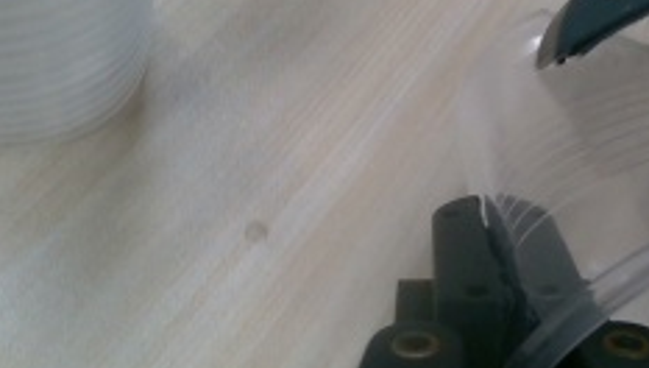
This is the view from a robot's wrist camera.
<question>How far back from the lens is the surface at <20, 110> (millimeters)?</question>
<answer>148</answer>
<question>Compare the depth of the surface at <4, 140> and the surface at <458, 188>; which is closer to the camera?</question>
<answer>surface at <4, 140></answer>
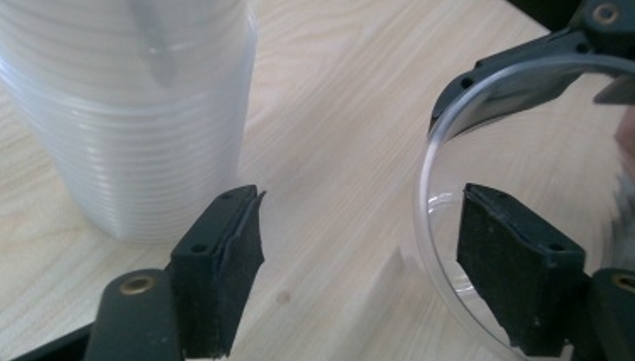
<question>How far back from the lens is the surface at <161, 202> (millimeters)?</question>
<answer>137</answer>
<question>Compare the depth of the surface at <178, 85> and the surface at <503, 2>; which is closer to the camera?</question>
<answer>surface at <178, 85></answer>
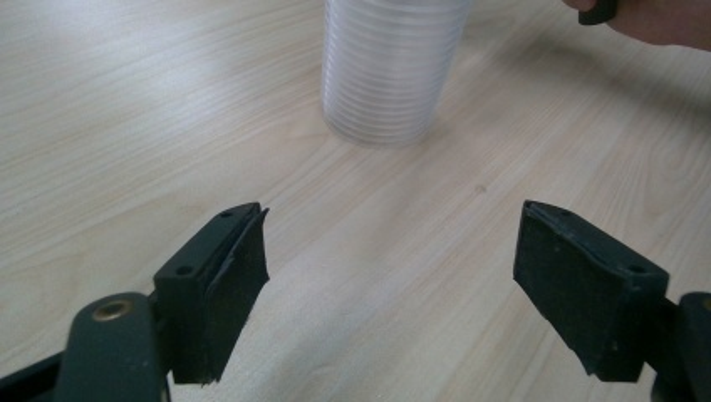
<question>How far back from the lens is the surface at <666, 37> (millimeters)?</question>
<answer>248</answer>
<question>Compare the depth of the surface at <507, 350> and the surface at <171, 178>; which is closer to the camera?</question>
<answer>surface at <507, 350></answer>
